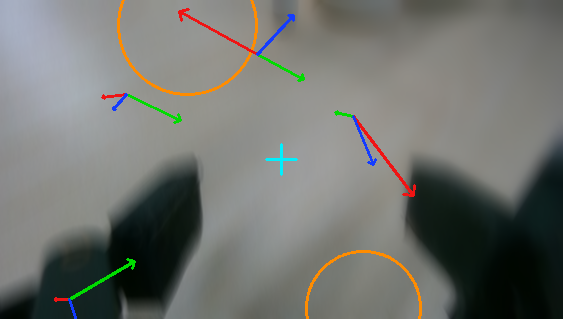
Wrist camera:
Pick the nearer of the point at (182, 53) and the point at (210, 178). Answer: point at (210, 178)
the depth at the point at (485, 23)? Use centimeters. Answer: 22.3
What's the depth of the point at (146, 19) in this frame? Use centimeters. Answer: 20.5
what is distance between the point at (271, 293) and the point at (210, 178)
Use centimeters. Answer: 5.8
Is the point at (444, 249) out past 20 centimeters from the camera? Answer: No
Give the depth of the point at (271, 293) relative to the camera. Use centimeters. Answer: 11.2
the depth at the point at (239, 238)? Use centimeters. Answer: 12.3
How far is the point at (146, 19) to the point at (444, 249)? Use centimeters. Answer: 22.7
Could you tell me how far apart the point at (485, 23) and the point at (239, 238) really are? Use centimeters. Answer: 24.7
